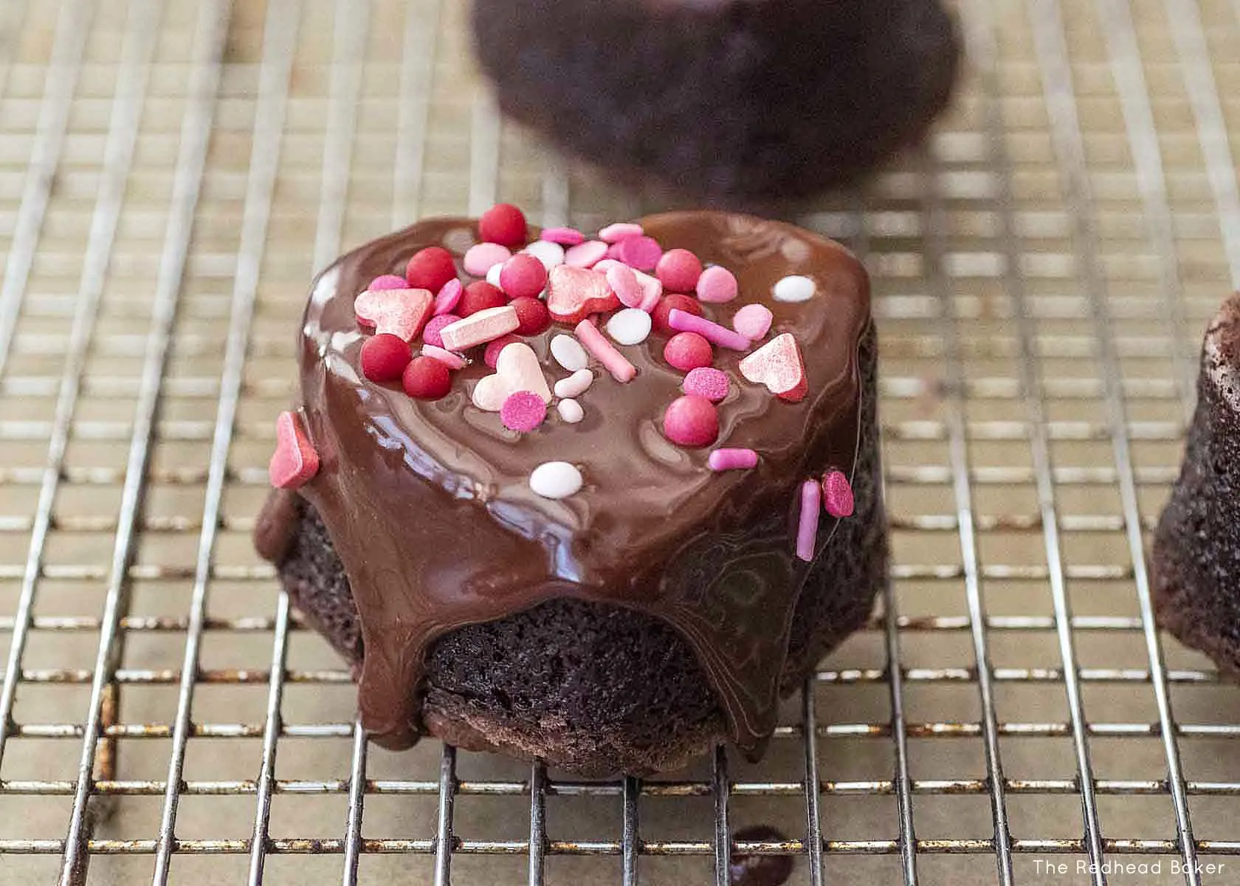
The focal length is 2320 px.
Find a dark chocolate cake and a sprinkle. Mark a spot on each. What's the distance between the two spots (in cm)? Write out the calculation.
Dark chocolate cake: at (593, 495), depth ≈ 18.6 cm
Sprinkle: at (707, 330), depth ≈ 19.7 cm
Difference across the image ≈ 1.7 cm
Depth difference = 19.7 - 18.6 = 1.1 cm
Distance = √(difference across the image² + depth difference²) = √(1.7² + 1.1²) = 2.0 cm
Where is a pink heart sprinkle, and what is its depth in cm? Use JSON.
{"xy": [291, 454], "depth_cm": 19.7}
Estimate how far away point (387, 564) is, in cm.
19.4
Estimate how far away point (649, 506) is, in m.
0.186
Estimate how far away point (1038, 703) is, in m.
0.223
